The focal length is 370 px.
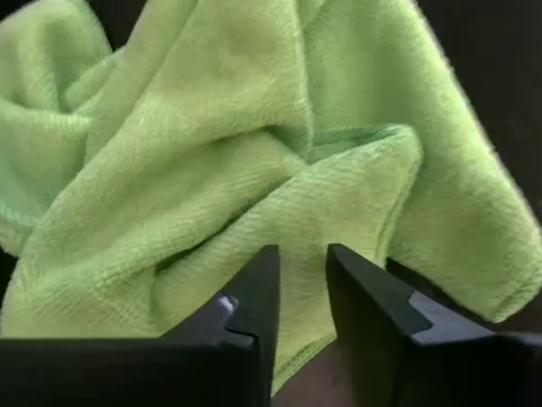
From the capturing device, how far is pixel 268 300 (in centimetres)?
7.1

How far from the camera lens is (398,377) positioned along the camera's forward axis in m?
0.063

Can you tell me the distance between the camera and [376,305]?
0.071m

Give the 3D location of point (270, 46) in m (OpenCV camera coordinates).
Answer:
(0.000, -0.042, 0.098)

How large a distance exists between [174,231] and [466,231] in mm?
88

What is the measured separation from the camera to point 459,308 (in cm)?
12.7

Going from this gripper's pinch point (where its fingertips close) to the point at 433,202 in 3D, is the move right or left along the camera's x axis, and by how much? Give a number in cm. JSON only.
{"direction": "right", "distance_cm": 3.9}

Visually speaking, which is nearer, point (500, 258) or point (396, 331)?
point (396, 331)

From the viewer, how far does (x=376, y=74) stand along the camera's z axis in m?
0.125

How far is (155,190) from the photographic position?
4.19 inches

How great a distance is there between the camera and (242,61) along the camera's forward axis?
0.099 meters

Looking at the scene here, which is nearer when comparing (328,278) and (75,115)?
(328,278)

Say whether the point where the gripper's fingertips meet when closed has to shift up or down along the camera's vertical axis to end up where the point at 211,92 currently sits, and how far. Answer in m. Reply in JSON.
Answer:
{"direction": "up", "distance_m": 0.048}

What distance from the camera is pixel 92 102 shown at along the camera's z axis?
13.9 cm

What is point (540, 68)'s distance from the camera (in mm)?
129

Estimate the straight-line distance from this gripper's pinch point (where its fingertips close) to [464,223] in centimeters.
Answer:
4.9

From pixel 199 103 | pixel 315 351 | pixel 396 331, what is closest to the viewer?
pixel 396 331

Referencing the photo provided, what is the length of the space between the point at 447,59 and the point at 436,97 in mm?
32

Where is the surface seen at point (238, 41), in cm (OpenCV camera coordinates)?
(-0.9, -4.3, 9.8)

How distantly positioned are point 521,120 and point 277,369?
0.123 m

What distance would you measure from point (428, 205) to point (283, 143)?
0.050 m

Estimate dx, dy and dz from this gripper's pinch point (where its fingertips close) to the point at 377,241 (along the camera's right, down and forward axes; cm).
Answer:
(2.2, -0.6, 0.7)

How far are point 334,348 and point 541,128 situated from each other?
111 mm

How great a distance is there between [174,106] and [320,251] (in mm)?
59

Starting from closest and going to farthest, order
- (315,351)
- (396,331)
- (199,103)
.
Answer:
(396,331), (199,103), (315,351)

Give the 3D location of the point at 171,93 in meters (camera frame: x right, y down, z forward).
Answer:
(-0.028, -0.031, 0.104)

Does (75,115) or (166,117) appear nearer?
(166,117)
